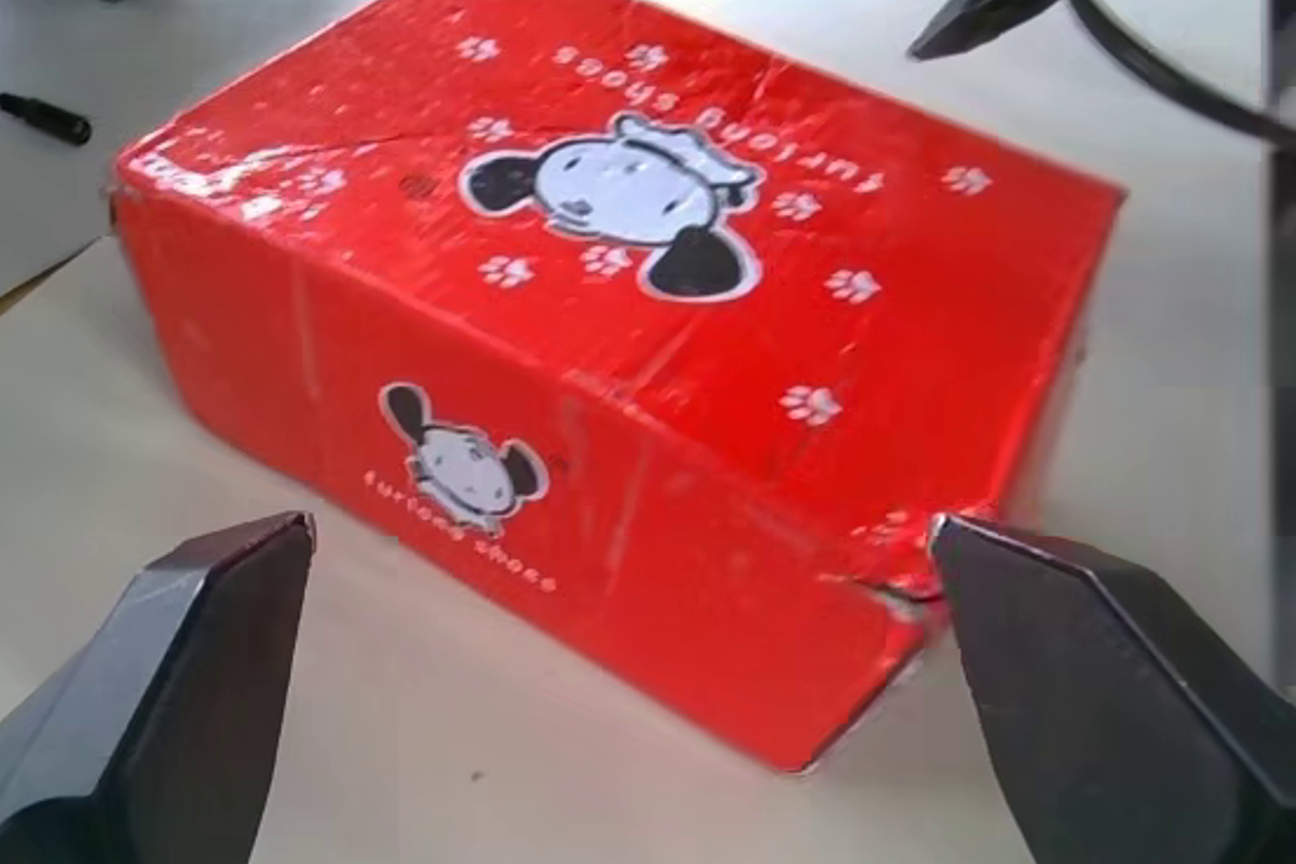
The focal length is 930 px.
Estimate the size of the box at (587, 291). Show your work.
Physical size ≈ 16.1 cm
Opposite edges: (428, 555), (739, 42)
Size in the image = √((739 − 428)² + (555 − 42)²) = 600 px
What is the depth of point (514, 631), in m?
0.227
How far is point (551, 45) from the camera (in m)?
0.247
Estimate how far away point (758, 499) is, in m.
0.167
